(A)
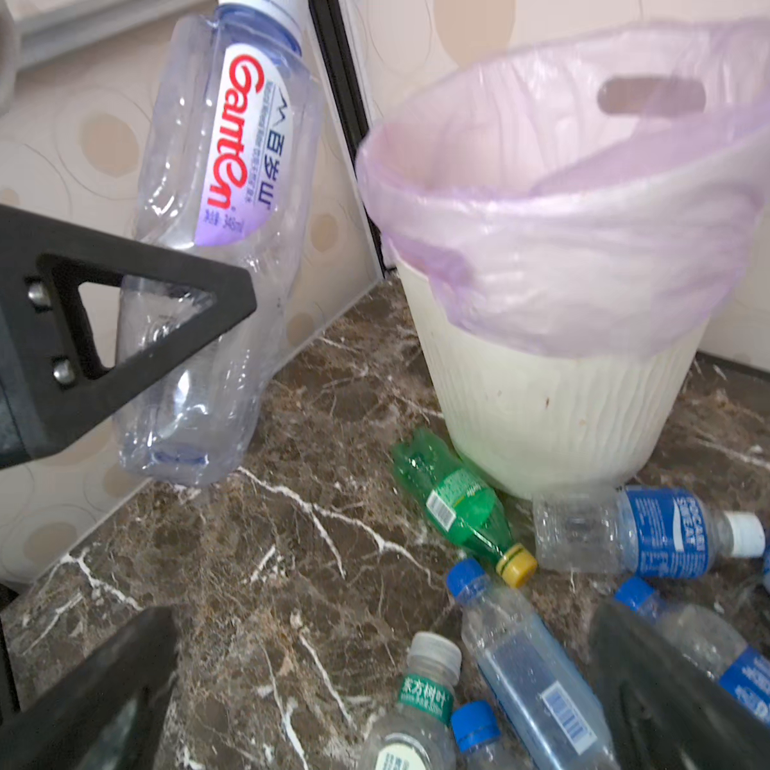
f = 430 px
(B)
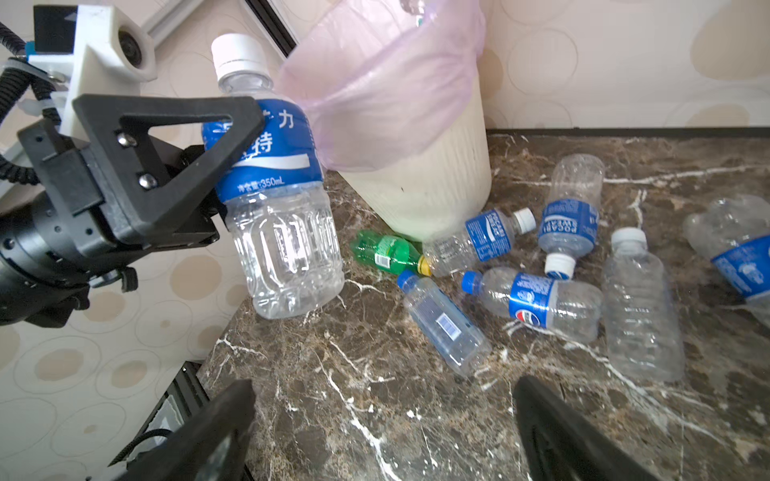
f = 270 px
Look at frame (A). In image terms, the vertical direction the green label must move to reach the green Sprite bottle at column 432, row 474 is up.
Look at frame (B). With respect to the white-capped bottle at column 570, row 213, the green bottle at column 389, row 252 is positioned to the left in the frame.
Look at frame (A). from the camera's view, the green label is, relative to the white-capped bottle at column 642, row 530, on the left.
